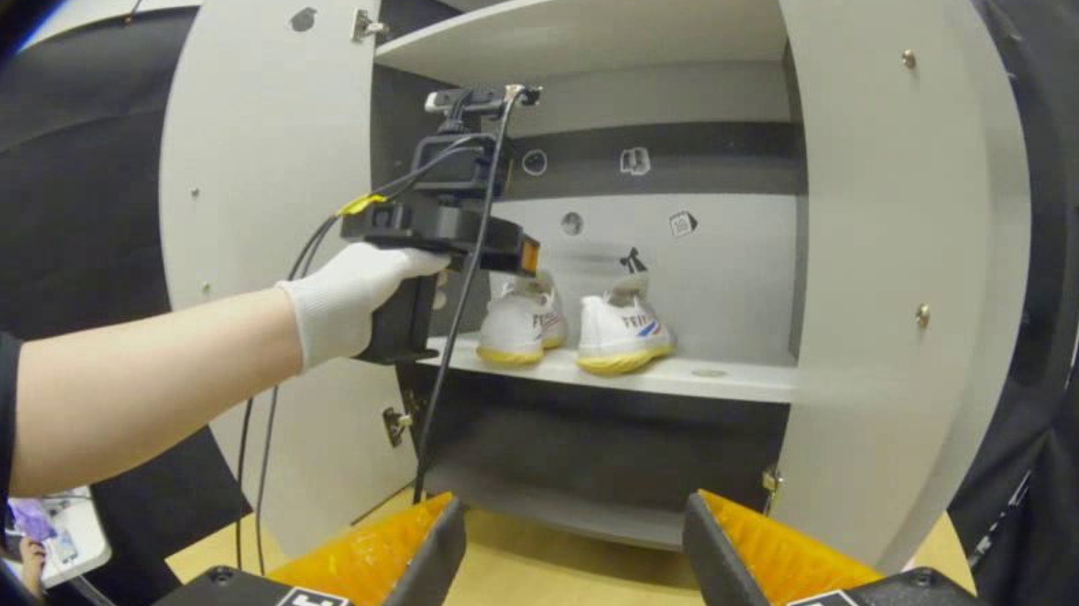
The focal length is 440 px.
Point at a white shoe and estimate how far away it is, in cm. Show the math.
Position in the image: (523, 332)
Endpoints: (481, 328), (561, 313)
Apparent span = √((561 − 481)² + (328 − 313)²) = 81 px
True span ≈ 7.9 cm
Distance from the camera = focal length × true span / apparent span = 440 × 7.9 / 81 = 42.9 cm
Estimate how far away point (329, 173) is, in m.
0.377
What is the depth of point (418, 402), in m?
0.548
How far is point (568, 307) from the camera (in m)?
0.675
